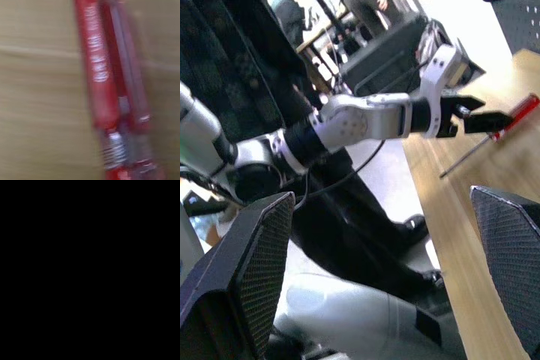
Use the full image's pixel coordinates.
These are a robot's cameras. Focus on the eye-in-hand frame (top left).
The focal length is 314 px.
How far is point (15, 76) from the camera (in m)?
0.148
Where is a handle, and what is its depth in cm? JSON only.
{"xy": [109, 86], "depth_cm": 13.4}
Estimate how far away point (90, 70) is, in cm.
14.2
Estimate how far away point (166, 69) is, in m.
0.141
